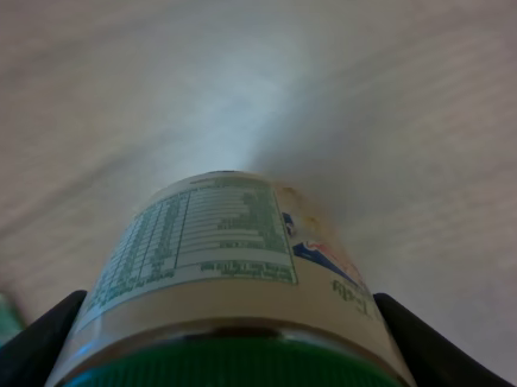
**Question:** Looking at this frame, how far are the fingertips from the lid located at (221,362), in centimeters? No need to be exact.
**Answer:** 4

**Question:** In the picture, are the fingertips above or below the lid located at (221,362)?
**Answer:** above

